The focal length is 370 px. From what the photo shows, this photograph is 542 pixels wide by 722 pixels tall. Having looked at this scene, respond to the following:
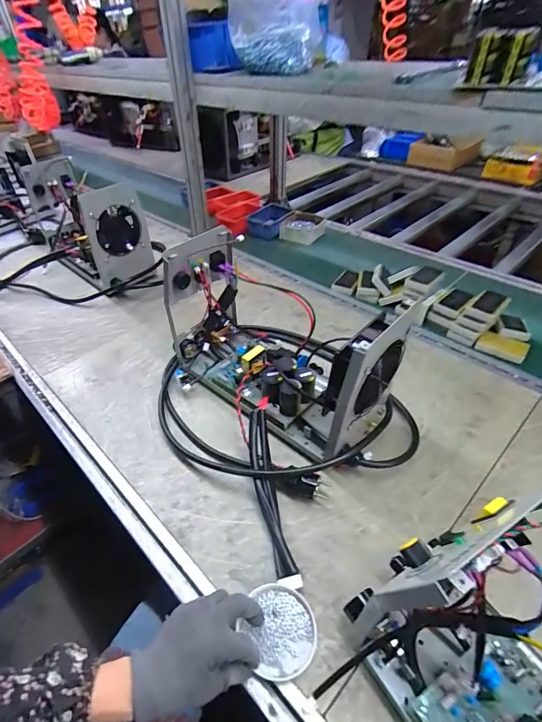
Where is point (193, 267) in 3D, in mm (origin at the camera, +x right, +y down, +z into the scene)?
(-135, -154, 624)

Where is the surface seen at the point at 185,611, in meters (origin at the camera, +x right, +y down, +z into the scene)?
(-0.090, 0.262, 0.357)

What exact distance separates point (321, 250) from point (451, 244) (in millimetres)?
399

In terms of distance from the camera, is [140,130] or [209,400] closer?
[209,400]

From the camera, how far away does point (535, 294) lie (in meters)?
0.930

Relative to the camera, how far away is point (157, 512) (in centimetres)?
49.4

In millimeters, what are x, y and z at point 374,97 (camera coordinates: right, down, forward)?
(163, -426, 655)

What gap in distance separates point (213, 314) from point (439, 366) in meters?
0.426

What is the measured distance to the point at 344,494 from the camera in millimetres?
522

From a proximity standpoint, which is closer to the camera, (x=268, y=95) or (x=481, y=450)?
(x=481, y=450)

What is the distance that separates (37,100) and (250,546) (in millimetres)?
1493

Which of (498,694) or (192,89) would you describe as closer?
(498,694)

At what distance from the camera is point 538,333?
2.929 feet

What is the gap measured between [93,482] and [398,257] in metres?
0.893

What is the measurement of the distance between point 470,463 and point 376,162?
1.387 meters

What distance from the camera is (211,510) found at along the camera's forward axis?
50.1 centimetres

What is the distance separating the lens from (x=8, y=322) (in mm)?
831

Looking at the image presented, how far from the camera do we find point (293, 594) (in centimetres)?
41.3

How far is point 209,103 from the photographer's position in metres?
0.907

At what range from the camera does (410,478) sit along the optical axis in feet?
1.796

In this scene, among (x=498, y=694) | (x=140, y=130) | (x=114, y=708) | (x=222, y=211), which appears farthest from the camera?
(x=140, y=130)

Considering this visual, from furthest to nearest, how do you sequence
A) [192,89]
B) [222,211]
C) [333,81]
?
[222,211]
[192,89]
[333,81]

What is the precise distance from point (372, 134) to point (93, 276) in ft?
4.538
